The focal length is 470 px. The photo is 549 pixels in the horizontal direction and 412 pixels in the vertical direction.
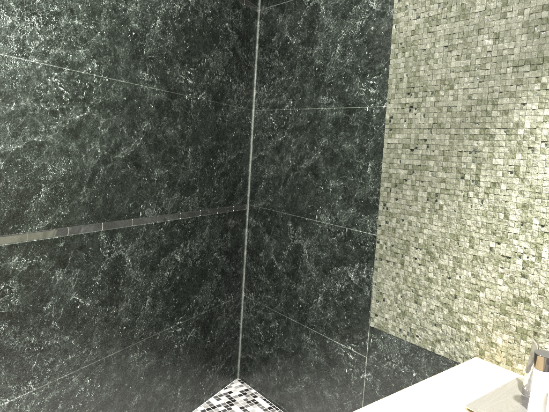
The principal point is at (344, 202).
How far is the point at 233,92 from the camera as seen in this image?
252 centimetres

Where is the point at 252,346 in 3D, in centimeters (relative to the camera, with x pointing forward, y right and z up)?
(276, -54, -85)

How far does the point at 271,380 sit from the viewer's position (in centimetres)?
262

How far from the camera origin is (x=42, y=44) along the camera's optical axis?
4.93 feet

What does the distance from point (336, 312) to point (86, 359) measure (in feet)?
3.42

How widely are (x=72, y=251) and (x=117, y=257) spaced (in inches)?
8.4

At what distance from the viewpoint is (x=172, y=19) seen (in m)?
2.04

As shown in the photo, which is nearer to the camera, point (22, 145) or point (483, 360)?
point (22, 145)

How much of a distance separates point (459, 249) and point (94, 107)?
1.43 m

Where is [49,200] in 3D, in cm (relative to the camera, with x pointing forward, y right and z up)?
(158, -100, 1)

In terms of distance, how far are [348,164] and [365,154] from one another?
0.38 ft

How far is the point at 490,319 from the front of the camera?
1.64m

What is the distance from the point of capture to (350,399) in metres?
2.15

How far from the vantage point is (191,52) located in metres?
2.17

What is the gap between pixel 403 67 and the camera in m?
1.90

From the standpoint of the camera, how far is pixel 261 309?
269 centimetres

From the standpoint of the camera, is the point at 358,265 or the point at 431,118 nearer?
the point at 431,118

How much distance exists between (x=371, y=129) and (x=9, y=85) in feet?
4.24

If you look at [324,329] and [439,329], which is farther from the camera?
[324,329]

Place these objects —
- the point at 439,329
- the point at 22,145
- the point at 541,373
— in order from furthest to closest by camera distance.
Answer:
the point at 439,329, the point at 22,145, the point at 541,373

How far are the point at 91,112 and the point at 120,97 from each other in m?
0.15

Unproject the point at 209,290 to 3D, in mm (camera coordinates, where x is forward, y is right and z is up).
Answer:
(2506, -722, -470)

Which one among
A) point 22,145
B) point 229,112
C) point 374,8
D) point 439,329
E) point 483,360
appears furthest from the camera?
point 229,112
